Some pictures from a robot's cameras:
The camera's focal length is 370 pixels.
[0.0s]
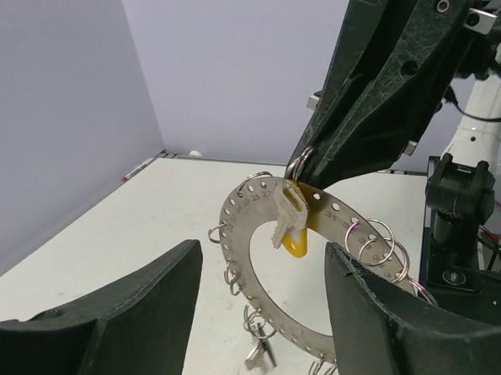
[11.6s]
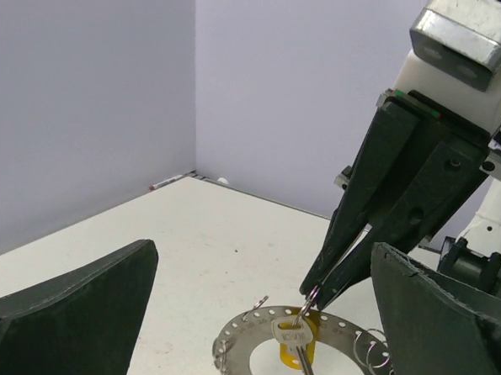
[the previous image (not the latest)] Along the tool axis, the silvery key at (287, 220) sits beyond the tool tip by 3 cm.
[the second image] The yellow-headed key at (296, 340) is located 10 cm from the end effector's fingertips.
